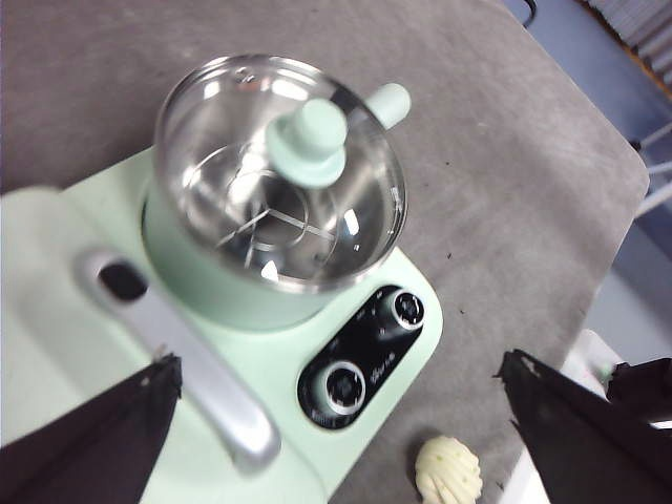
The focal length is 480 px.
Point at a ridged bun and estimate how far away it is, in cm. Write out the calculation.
Location: (449, 469)
Opposite edges: (415, 469), (480, 469)
Size in the image = 480 - 415 = 65 px
True size ≈ 5.3 cm
Distance = focal length × true size / size in the image = 480 × 5.3 / 65 = 39.1 cm
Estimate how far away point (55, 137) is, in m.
0.379
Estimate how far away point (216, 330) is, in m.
0.317
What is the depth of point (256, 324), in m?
0.313
